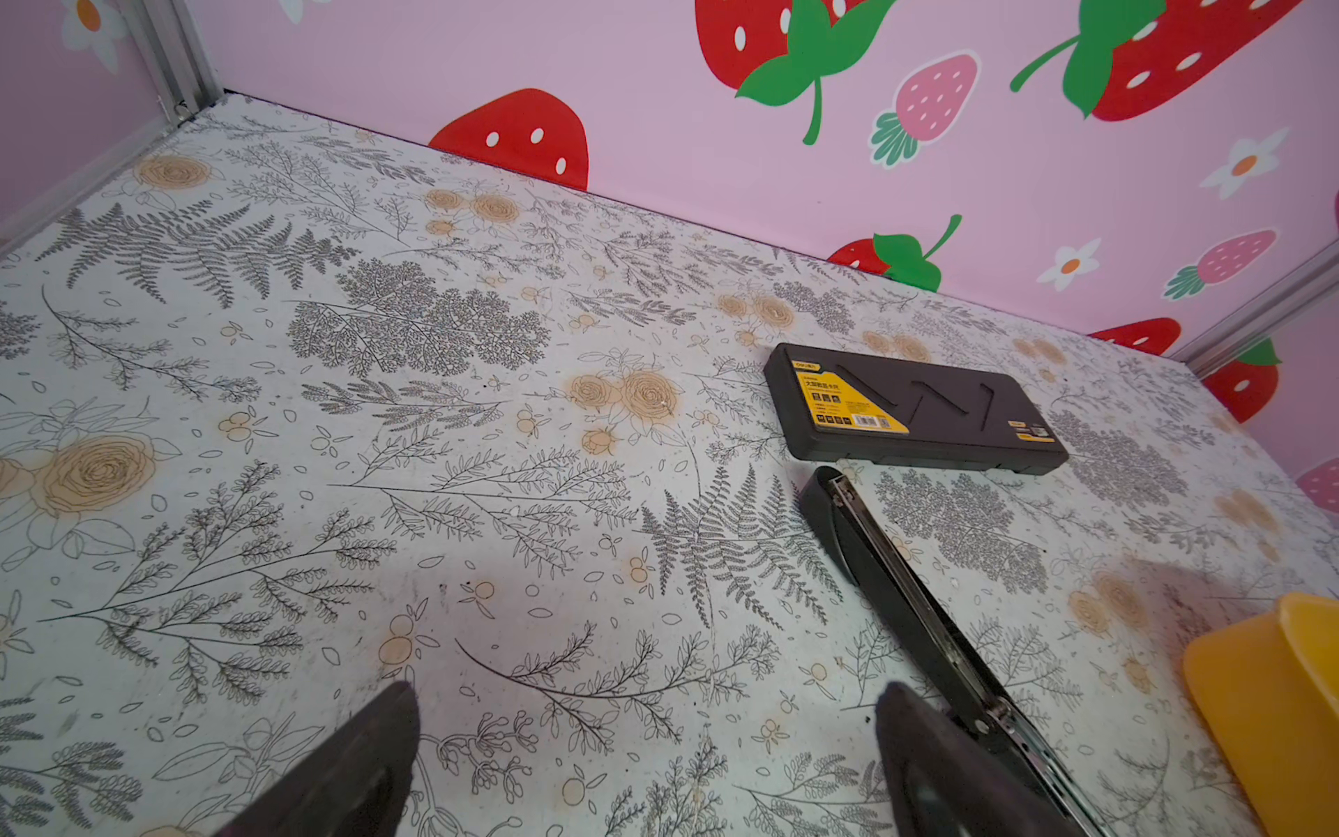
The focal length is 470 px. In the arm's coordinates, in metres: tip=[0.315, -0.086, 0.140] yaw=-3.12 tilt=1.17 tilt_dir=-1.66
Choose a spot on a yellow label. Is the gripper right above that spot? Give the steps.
Yellow label: pixel (839, 408)
Spot straight below the gripper: (565, 784)
Gap right in the picture ≈ 0.170 m
Gap up in the picture ≈ 0.206 m
Picture right, in the arm's axes = (cos(yaw), sin(yaw)) = (cos(-3.12), sin(-3.12)) = (-1.000, -0.022)
Picture up, in the arm's axes = (-sin(yaw), cos(yaw)) = (0.022, -1.000)
Move = gap right * picture right + gap up * picture up = 0.170 * (-1.000, -0.022) + 0.206 * (0.022, -1.000) = (-0.165, -0.210) m
Goal = tip + move = (0.315, -0.086) + (-0.165, -0.210) = (0.150, -0.296) m
Distance to move = sqrt((-0.165)^2 + (-0.210)^2) = 0.267 m
Lined up (within 0.02 m)? 0.267 >= 0.02, so no
